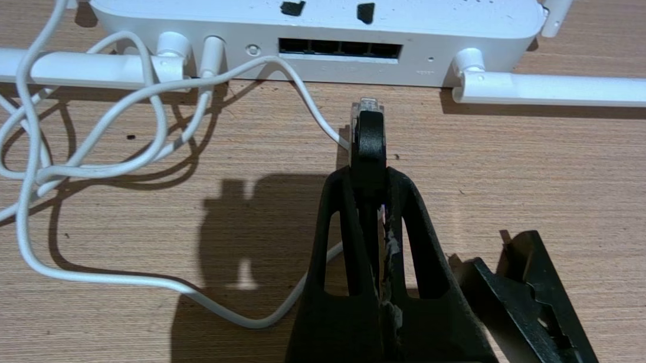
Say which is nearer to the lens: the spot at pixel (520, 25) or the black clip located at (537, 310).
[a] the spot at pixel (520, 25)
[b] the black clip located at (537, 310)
b
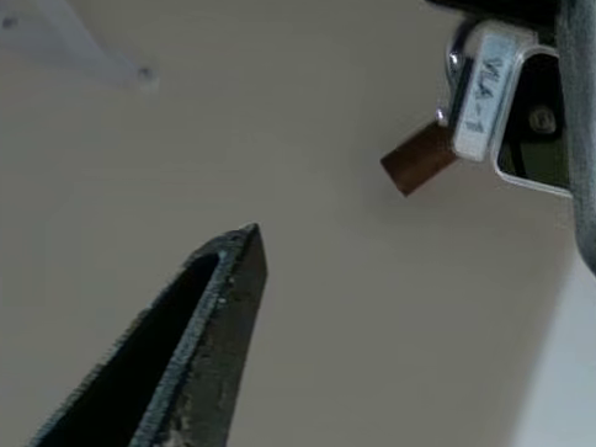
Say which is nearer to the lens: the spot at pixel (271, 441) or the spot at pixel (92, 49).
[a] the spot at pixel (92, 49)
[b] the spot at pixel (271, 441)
b
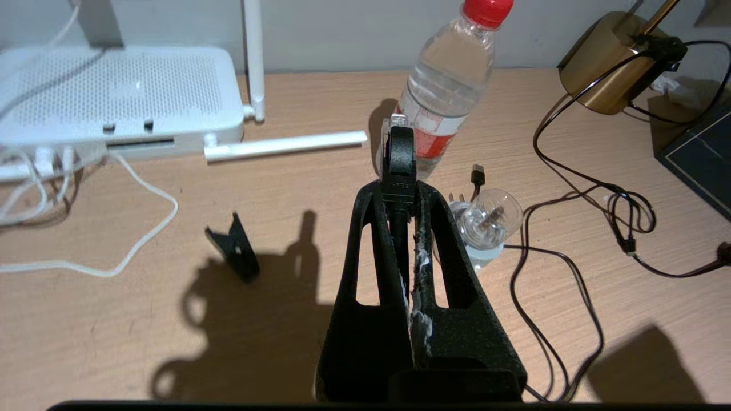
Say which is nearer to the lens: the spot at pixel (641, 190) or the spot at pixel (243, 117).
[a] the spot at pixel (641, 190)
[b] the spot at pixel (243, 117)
b
